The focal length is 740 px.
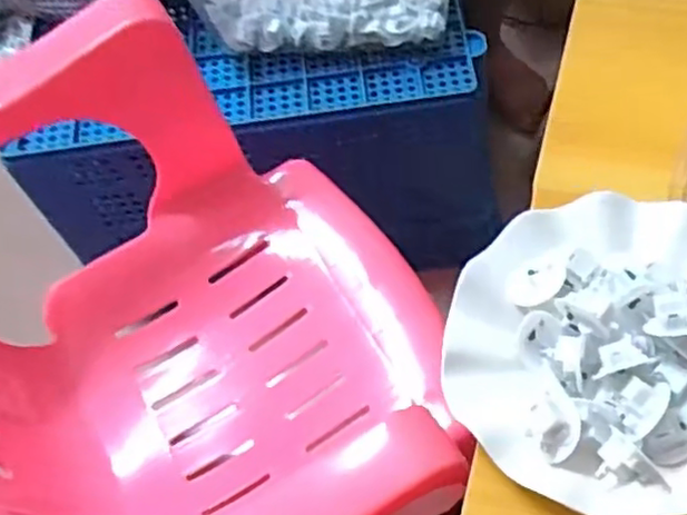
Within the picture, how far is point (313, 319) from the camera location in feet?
2.394

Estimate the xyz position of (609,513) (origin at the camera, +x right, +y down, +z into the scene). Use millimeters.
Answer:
(126, 121, 327)

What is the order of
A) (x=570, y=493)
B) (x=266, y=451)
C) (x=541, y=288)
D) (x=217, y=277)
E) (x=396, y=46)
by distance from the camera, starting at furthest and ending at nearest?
1. (x=396, y=46)
2. (x=217, y=277)
3. (x=266, y=451)
4. (x=541, y=288)
5. (x=570, y=493)

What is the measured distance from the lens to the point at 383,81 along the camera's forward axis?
0.878m

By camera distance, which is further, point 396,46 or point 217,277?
point 396,46

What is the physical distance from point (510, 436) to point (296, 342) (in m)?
0.399

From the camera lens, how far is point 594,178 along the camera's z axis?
1.516 ft

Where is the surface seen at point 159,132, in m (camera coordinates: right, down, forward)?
(-0.160, -0.108, 0.734)

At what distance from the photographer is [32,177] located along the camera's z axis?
0.916 m

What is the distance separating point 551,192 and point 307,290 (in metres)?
0.329

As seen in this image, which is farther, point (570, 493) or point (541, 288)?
point (541, 288)

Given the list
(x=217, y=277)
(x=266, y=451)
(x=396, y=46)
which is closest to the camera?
(x=266, y=451)

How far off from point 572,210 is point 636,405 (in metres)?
0.129

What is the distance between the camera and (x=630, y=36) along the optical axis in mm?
514

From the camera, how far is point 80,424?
68.8 cm

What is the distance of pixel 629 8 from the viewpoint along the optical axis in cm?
53.0

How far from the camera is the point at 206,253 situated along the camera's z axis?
2.552 feet

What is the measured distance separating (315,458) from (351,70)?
17.69 inches

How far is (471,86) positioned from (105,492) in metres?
0.561

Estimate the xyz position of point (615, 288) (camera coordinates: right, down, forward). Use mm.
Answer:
(144, 16, 379)

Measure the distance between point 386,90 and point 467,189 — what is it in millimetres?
188

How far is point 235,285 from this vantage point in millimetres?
762
